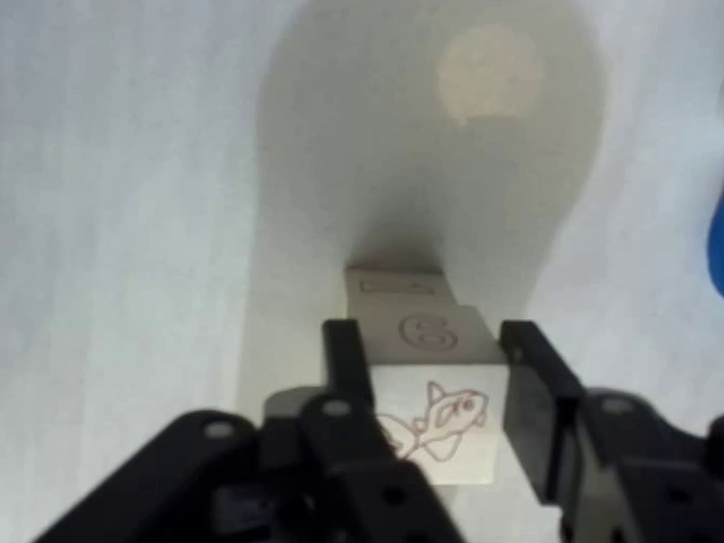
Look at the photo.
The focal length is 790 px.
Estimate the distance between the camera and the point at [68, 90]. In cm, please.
19.5

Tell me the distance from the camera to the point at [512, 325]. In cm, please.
16.7

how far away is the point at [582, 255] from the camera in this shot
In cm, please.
22.2

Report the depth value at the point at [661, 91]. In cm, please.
20.8

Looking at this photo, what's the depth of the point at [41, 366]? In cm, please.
22.2

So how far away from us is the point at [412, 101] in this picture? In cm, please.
20.3

